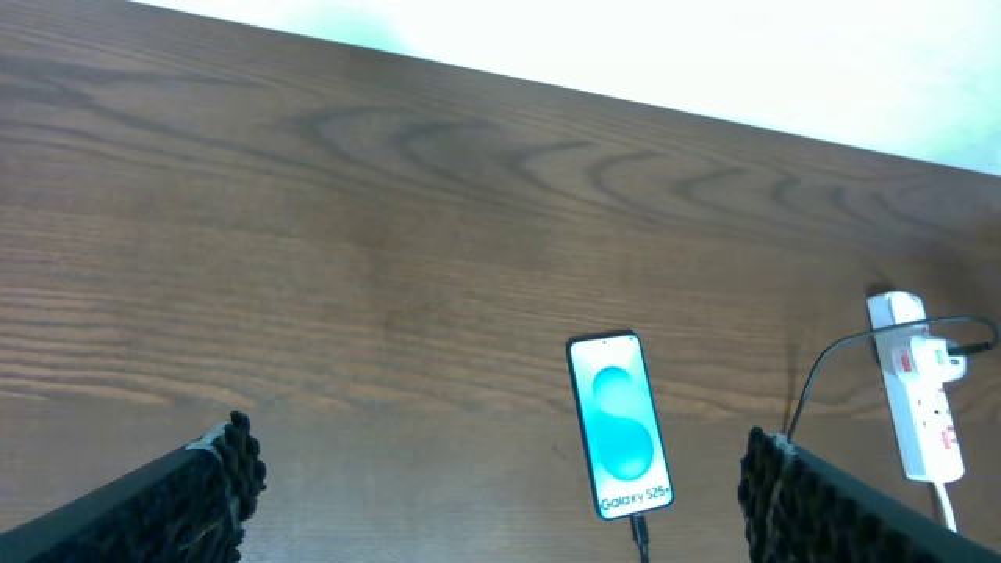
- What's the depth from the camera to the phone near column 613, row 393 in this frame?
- The phone near column 613, row 393 appears at a camera distance of 47.1 cm.
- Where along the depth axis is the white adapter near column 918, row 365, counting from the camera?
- The white adapter near column 918, row 365 is at a depth of 52.5 cm.
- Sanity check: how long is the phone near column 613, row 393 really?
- The estimated length of the phone near column 613, row 393 is 16.0 cm.
